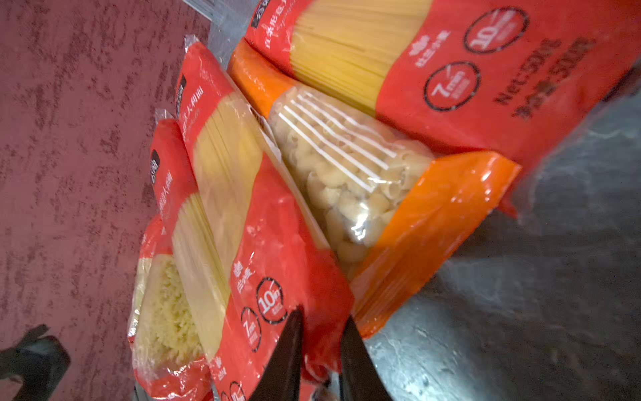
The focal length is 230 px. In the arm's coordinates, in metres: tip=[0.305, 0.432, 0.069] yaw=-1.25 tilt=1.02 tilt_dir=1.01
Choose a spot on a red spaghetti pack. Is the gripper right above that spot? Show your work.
Red spaghetti pack: pixel (270, 215)
Spot straight below the gripper: (376, 305)
Gap right in the picture ≈ -0.017 m
Gap up in the picture ≈ 0.044 m
Picture right, in the arm's axes = (cos(yaw), sin(yaw)) = (cos(-1.25), sin(-1.25)) = (0.315, -0.949)
Picture up, in the arm's axes = (-sin(yaw), cos(yaw)) = (0.949, 0.315)
Move = gap right × picture right + gap up × picture up = -0.017 × (0.315, -0.949) + 0.044 × (0.949, 0.315) = (0.036, 0.030) m
Target = tip + move = (0.305, 0.432) + (0.036, 0.030) = (0.341, 0.462) m
Length of the move = √(0.036² + 0.030²) = 0.047 m
Lined up (within 0.02 m)? 0.047 ≥ 0.02, so no
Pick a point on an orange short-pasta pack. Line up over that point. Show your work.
Orange short-pasta pack: pixel (381, 194)
Spot straight below the gripper: (376, 305)
Gap right in the picture ≈ 0.029 m
Gap up in the picture ≈ 0.048 m
Picture right, in the arm's axes = (cos(yaw), sin(yaw)) = (cos(-1.25), sin(-1.25)) = (0.315, -0.949)
Picture up, in the arm's axes = (-sin(yaw), cos(yaw)) = (0.949, 0.315)
Move = gap right × picture right + gap up × picture up = 0.029 × (0.315, -0.949) + 0.048 × (0.949, 0.315) = (0.055, -0.012) m
Target = tip + move = (0.305, 0.432) + (0.055, -0.012) = (0.360, 0.420) m
Length of the move = √(0.055² + (-0.012)²) = 0.056 m
Already lined up (within 0.02 m)? 0.056 ≥ 0.02, so no
